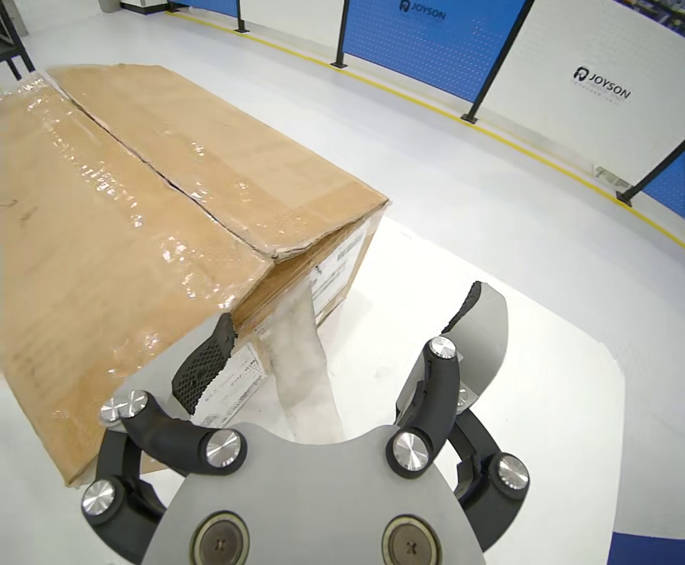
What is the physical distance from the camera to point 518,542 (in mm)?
214

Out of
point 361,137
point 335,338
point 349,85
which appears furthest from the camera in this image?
point 349,85

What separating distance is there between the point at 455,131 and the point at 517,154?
0.55 metres

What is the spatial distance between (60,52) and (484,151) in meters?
3.96

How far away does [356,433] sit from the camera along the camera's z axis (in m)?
0.26

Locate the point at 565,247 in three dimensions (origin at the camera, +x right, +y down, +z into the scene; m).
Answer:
(1.460, -0.179, 1.472)

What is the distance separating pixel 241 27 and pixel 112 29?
1.41 m

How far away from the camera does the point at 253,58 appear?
244.1 centimetres

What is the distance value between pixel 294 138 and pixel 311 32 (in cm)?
175.4

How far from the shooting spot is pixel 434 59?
2.10m

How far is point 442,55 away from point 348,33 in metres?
0.94

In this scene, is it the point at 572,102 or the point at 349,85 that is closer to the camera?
the point at 572,102

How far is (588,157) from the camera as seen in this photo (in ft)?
6.26

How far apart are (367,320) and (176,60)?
3.13 metres

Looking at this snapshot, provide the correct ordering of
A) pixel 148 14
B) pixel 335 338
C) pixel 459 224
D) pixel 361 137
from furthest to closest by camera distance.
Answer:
pixel 148 14
pixel 361 137
pixel 459 224
pixel 335 338

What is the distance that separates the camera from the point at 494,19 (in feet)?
5.58

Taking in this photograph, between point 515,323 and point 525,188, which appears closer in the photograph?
point 515,323

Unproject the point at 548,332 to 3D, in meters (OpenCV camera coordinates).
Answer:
(0.312, 0.078, 0.342)

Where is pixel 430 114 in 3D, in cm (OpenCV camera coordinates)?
(91.7, -143.3, 219.5)

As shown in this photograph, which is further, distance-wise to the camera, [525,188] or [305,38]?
[305,38]

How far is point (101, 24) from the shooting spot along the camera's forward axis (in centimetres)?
265.5

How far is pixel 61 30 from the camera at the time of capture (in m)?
2.51

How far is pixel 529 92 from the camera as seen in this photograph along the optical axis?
74.04 inches
